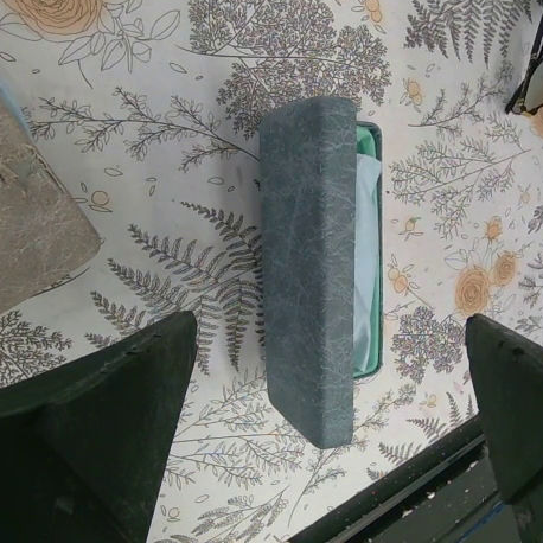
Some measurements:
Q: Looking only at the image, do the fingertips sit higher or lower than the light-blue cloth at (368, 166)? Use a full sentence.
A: The fingertips are lower in the image.
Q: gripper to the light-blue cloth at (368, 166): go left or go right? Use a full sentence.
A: Compared with the jaws, the light-blue cloth at (368, 166) is off to the right.
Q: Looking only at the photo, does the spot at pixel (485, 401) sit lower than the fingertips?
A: Yes.
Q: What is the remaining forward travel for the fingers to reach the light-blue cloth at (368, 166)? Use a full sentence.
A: The approach depth from the fingertips to the light-blue cloth at (368, 166) is about 0.137 meters.
